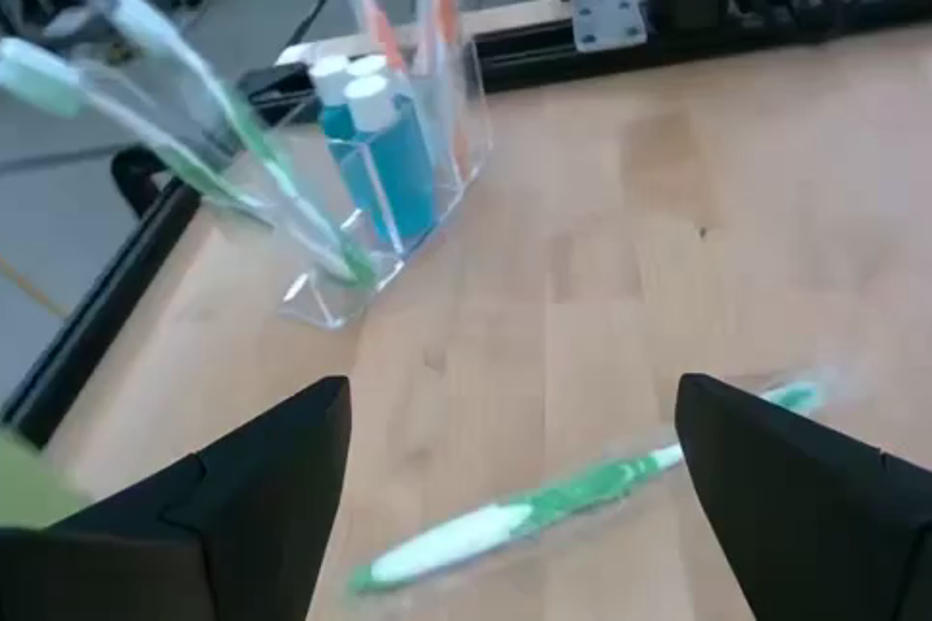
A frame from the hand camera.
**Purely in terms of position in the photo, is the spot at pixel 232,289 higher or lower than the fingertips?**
Higher

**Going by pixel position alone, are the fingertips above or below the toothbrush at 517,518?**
Above

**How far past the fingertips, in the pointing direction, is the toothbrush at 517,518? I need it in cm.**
9.0 cm

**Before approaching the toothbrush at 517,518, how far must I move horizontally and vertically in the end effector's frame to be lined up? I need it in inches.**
Right: 0.5 in and down: 4.1 in

